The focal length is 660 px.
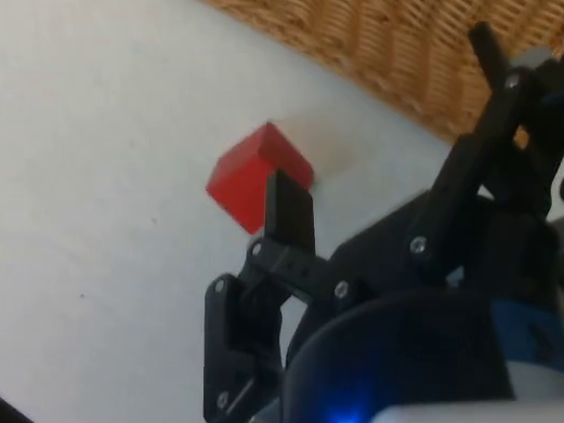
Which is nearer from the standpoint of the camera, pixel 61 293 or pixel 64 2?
pixel 64 2

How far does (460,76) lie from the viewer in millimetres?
400

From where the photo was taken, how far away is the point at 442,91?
38.5cm

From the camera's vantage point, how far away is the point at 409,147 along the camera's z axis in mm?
454

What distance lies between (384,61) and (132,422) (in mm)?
462

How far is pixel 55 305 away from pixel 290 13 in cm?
36.0

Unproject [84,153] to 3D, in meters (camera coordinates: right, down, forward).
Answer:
(-0.146, -0.043, 0.496)

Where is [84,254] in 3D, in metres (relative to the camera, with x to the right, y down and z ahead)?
(-0.162, 0.036, 0.551)

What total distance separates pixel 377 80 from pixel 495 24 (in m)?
0.082

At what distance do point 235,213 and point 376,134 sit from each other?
0.365ft

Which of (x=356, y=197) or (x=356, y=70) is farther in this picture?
(x=356, y=197)

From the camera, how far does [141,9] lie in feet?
1.403

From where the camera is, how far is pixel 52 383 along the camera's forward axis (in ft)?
2.128

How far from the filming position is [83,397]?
25.76 inches

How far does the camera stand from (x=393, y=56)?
38.1 centimetres

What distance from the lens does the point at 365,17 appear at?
385mm

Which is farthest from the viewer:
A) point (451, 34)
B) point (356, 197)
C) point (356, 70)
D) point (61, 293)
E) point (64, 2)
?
point (61, 293)

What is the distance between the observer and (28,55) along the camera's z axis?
459mm

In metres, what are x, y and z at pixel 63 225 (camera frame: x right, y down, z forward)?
(-0.175, 0.011, 0.538)

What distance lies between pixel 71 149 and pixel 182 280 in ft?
0.454

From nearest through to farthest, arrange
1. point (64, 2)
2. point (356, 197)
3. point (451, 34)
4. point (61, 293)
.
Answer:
point (451, 34), point (64, 2), point (356, 197), point (61, 293)

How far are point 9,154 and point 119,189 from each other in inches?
3.36

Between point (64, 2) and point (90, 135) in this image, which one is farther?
point (90, 135)
